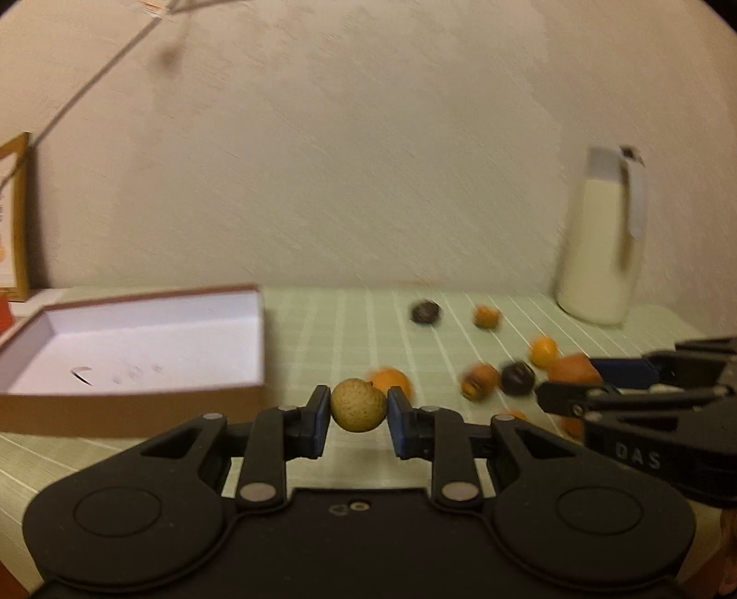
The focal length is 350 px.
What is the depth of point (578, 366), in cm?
16.8
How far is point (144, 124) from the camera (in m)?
0.421
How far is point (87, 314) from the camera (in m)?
0.347
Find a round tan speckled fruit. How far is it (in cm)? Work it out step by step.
Position in the image: (357, 402)
Edges: (358, 378), (358, 431)
Size in pixels = 431 - 378 = 53 px
Actual size ≈ 2.2 cm
Distance = focal length * actual size / size in pixels = 350 * 2.2 / 53 = 14.5 cm
